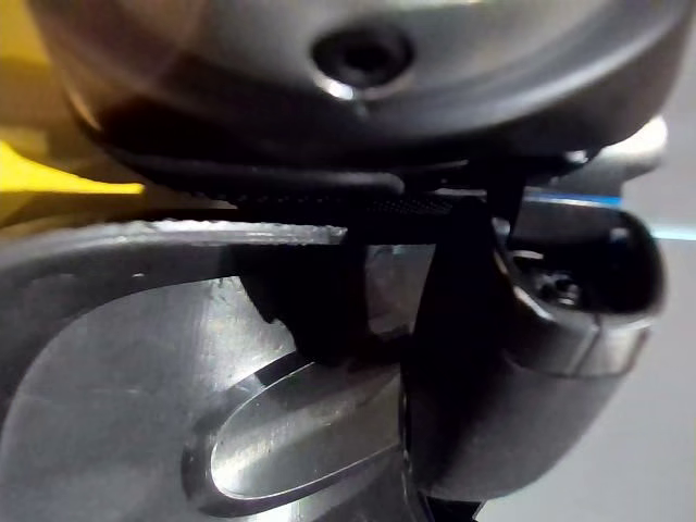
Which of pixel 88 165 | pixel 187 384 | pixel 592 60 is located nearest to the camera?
pixel 592 60

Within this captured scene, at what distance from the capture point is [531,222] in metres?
0.05

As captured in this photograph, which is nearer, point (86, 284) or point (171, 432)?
point (86, 284)

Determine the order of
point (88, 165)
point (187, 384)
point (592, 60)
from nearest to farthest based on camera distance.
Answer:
point (592, 60) → point (88, 165) → point (187, 384)

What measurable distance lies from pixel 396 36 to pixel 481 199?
0.03 meters

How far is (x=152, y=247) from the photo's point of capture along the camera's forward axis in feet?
0.21

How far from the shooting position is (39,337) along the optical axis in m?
0.06

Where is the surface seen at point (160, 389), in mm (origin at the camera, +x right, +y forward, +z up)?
(-50, 81, -28)

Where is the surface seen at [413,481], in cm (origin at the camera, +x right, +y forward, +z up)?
(1.4, 8.7, -5.4)

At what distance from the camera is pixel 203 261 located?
71 millimetres

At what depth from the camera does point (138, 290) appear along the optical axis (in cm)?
7.1

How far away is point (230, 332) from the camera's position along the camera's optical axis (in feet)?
0.28

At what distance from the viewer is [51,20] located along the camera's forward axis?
4.2cm

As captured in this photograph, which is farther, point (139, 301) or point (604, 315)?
point (139, 301)

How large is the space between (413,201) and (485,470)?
0.06 m

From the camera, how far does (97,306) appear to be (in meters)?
0.07

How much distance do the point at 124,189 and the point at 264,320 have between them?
1.71 inches

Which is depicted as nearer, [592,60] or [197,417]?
[592,60]

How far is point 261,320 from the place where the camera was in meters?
0.09

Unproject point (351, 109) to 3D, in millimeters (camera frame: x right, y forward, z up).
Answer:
(-2, 46, 24)

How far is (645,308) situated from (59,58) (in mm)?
92

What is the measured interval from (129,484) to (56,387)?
3.2 centimetres
